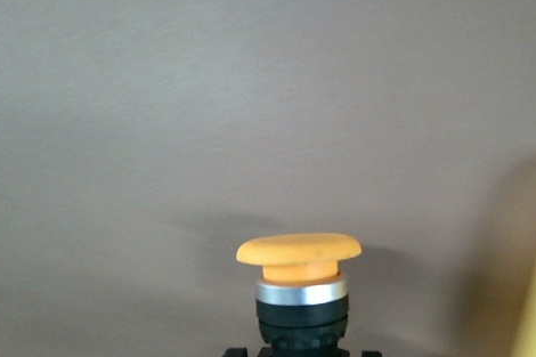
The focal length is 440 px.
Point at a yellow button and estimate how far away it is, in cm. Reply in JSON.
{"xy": [300, 258], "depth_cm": 13.1}
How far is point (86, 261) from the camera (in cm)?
19.4
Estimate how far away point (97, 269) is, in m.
0.19
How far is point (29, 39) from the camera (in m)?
0.19
